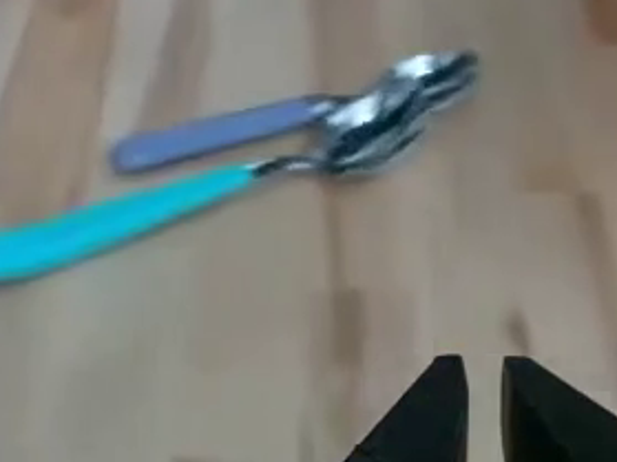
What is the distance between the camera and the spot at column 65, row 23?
37.2 centimetres.
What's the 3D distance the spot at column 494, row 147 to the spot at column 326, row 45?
10.0 centimetres.
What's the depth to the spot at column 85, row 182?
31.8 centimetres.
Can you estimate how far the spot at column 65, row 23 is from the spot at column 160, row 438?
21.7 centimetres.
